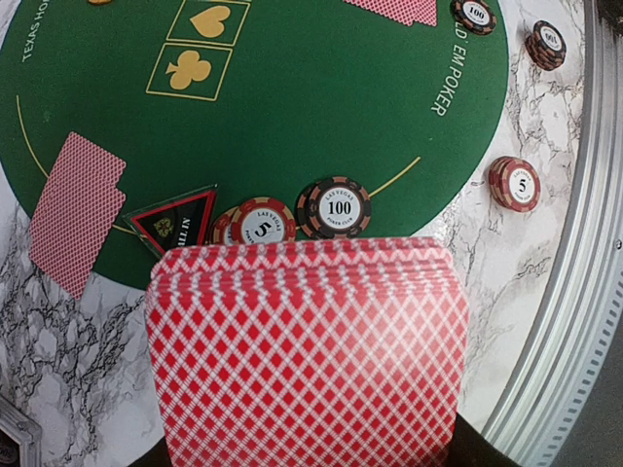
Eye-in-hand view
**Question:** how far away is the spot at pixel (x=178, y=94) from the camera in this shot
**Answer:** The spot at pixel (x=178, y=94) sits about 200 mm away.

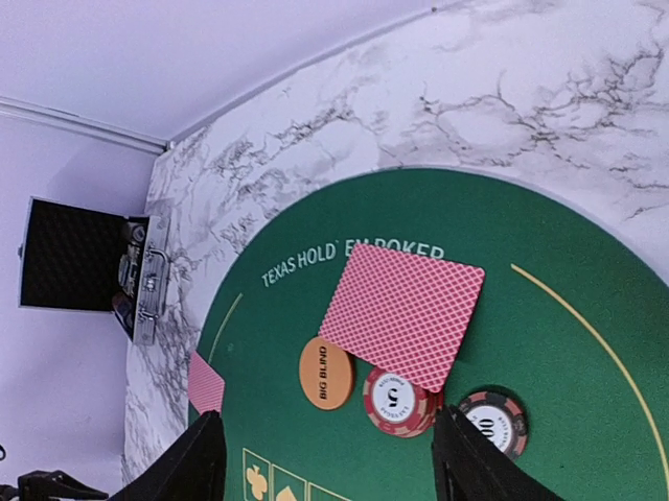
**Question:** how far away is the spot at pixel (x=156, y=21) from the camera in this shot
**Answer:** The spot at pixel (x=156, y=21) sits about 280 mm away.

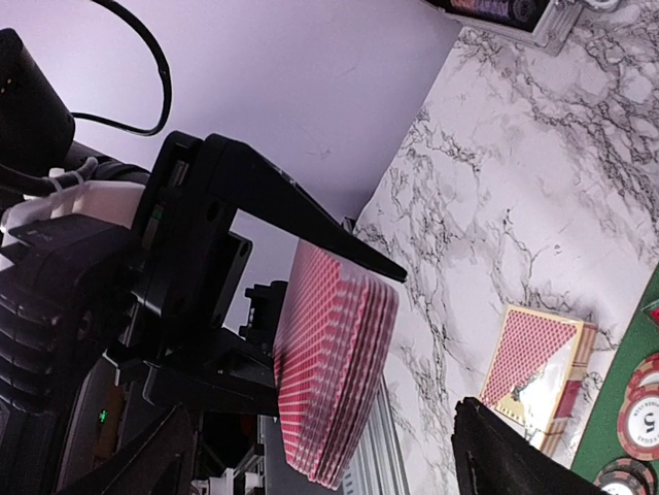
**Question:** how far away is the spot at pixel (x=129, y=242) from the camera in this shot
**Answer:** The spot at pixel (x=129, y=242) sits about 85 mm away.

